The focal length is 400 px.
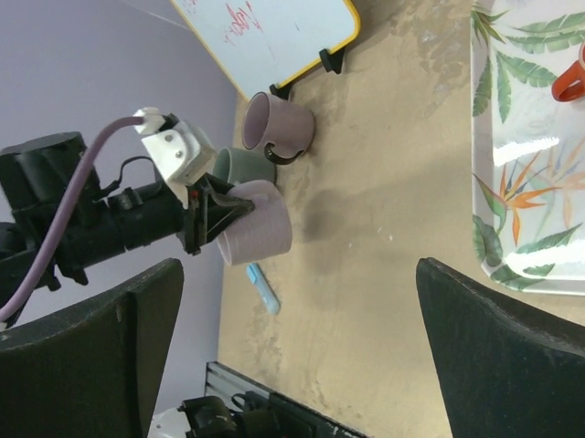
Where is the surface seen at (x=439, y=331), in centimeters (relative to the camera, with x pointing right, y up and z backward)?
(4.6, -3.6, -12.3)

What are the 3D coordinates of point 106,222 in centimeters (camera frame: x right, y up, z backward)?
(-17.0, -0.3, -36.8)

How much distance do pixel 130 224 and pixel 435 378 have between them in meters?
0.332

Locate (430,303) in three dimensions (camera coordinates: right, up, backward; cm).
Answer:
(4.7, -2.8, -13.1)

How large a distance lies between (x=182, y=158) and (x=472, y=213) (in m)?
0.271

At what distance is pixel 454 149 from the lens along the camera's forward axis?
1.318ft

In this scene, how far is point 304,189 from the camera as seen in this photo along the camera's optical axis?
628 millimetres

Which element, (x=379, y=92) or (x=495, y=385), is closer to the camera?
(x=495, y=385)

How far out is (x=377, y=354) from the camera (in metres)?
0.457

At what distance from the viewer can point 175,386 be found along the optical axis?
815mm

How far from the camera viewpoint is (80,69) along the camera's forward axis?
777 mm

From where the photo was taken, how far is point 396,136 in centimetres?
47.3

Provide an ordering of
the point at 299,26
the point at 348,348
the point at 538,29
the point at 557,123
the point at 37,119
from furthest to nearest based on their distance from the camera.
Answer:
the point at 37,119
the point at 299,26
the point at 348,348
the point at 538,29
the point at 557,123

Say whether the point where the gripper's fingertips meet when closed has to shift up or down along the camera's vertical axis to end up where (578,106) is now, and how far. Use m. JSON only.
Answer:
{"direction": "up", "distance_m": 0.106}

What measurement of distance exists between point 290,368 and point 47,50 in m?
0.722

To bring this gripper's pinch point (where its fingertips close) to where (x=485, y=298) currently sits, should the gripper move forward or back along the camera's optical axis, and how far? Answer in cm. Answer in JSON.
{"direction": "back", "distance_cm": 5.1}

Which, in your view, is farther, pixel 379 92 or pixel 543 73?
pixel 379 92

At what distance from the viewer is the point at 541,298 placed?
12.28 inches

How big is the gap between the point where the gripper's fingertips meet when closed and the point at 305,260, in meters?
0.455

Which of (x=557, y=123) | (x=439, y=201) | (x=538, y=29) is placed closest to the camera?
(x=557, y=123)

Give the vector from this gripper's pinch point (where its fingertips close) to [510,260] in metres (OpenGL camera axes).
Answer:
(0.185, -0.018, -0.185)

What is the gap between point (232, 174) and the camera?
2.187 feet

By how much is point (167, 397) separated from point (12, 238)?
572 millimetres

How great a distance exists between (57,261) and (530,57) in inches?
17.90

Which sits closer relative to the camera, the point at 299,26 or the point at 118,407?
the point at 118,407

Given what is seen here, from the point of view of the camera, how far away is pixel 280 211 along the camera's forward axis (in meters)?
0.512

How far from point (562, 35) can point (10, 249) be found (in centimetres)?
49.4
